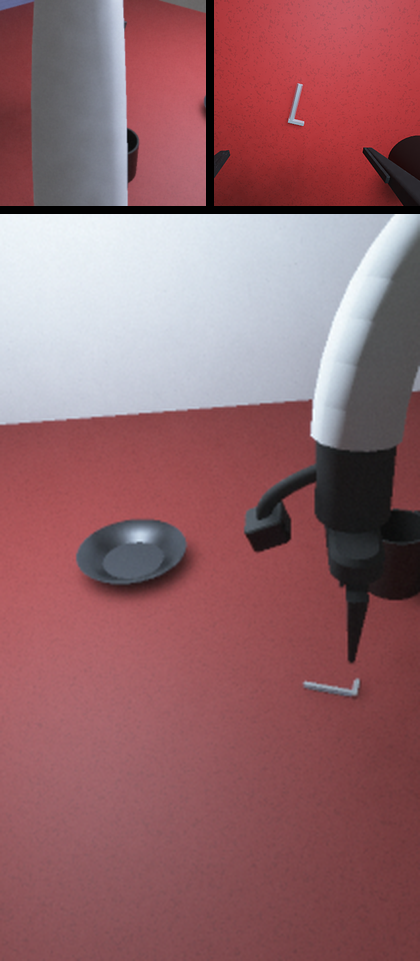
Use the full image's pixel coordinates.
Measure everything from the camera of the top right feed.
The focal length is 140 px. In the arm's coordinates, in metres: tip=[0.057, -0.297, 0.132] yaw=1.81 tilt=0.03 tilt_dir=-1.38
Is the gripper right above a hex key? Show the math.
Hex key: at (295, 106)
Going straight down, the gripper lands at: (298, 112)
Gap right in the picture ≈ -0.004 m
Gap up in the picture ≈ 0.010 m
Picture right, in the arm's axes = (cos(yaw), sin(yaw)) = (cos(1.81), sin(1.81)) = (-0.237, 0.972)
Picture up, in the arm's axes = (-sin(yaw), cos(yaw)) = (-0.972, -0.237)
Move = gap right × picture right + gap up × picture up = -0.004 × (-0.237, 0.972) + 0.010 × (-0.972, -0.237) = (-0.009, -0.006) m
Target = tip + move = (0.057, -0.297) + (-0.009, -0.006) = (0.048, -0.303) m
Length of the move = √((-0.009)² + (-0.006)²) = 0.011 m
Lined up (within 0.02 m)? 0.011 < 0.02, so yes
